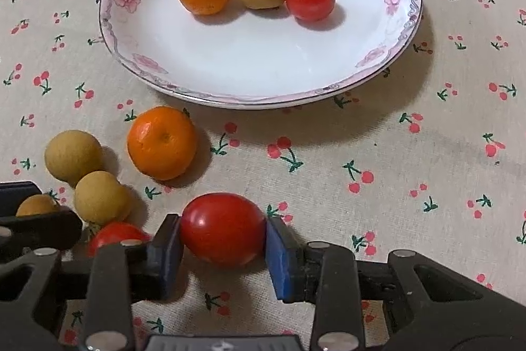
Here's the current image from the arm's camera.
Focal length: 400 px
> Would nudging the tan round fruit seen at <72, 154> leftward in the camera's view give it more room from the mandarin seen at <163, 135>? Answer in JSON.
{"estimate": "yes"}
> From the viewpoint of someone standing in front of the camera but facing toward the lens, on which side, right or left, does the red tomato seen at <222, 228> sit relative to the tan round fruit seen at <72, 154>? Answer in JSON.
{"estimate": "left"}
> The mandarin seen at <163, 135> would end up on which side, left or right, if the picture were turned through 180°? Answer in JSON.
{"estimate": "right"}
